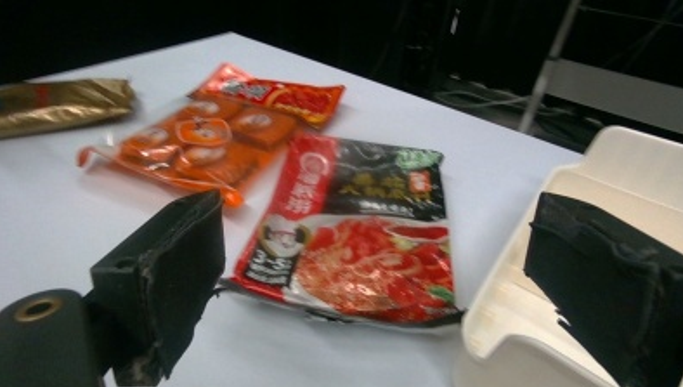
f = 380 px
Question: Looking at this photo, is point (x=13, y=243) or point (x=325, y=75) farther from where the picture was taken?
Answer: Point (x=325, y=75) is further.

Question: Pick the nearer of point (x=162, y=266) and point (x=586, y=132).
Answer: Point (x=162, y=266) is nearer the lens.

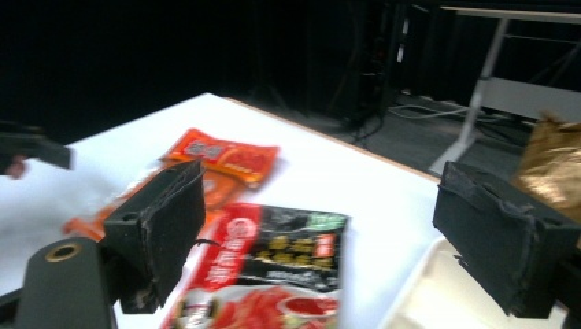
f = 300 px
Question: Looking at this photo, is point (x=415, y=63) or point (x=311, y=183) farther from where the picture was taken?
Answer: Point (x=415, y=63) is further.

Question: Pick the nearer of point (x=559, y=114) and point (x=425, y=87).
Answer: Point (x=559, y=114) is nearer the lens.

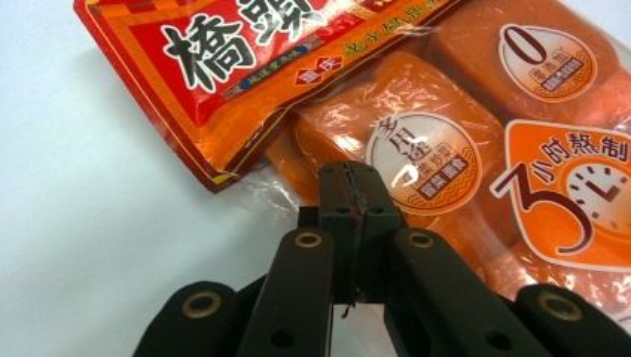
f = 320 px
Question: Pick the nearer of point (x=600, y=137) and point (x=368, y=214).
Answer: Point (x=368, y=214) is nearer the lens.

